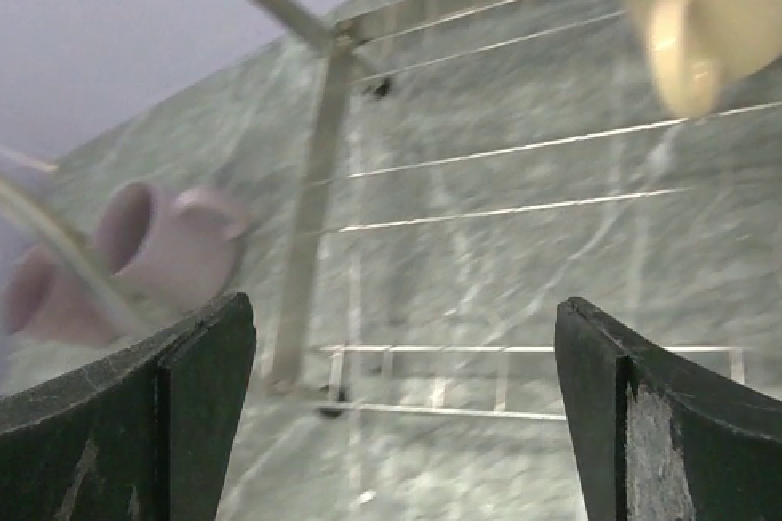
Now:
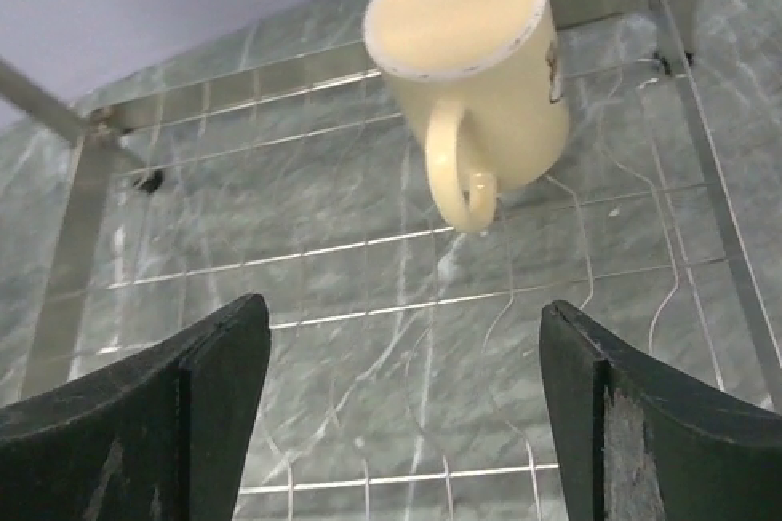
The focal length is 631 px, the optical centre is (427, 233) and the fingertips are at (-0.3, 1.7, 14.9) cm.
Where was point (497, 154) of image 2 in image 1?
[724, 37]
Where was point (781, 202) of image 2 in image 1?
out of view
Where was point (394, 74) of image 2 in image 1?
out of view
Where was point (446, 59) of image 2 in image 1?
out of view
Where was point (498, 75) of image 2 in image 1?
out of view
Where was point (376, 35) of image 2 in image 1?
out of view
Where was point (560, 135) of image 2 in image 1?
out of view
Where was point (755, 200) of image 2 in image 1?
out of view
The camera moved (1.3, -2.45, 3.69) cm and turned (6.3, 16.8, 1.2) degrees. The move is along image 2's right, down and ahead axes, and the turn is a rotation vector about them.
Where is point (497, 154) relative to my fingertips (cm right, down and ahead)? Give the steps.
In image 1: (724, 37)
Lens distortion: small, but the point shifts too little to triangulate reliably
Estimated depth ≈ 29.0 cm
Right of the camera = (x - centre x) · depth / focal length = (497 - 427) · 29.0 / 631 = 3.2 cm
Down from the camera = (y - centre y) · depth / focal length = (154 - 233) · 29.0 / 631 = -3.6 cm
Offset = (right, down, depth) - fingertips = (3.2, -3.6, 29.0) - (-0.3, 1.7, 14.9) = (3.5, -5.3, 14.1) cm
Would the fingertips close on that exact spot? no
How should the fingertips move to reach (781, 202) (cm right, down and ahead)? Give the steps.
In image 1: out of view, so can't triangulate
Estimated depth ≈ 33.3 cm
Right of the camera ≈ 18.9 cm
Down from the camera ≈ -1.7 cm
Offset = (right, down, depth) - fingertips = (18.9, -1.7, 33.3) - (-0.3, 1.7, 14.9) = (19.2, -3.4, 18.4) cm
Would the fingertips close on that exact spot? no
